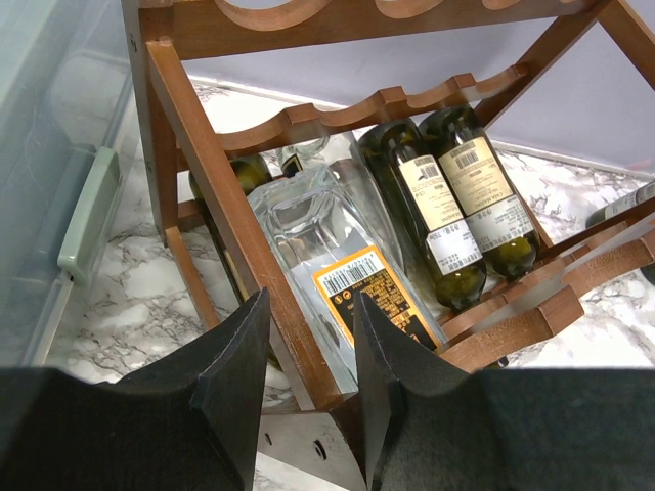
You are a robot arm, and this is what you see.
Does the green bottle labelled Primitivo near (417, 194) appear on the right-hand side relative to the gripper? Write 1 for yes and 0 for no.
1
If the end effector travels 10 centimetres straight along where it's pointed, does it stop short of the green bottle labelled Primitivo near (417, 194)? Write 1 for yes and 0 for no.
1
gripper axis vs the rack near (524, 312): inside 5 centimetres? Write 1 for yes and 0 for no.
0
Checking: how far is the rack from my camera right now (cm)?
The camera is 17.9 centimetres from the rack.
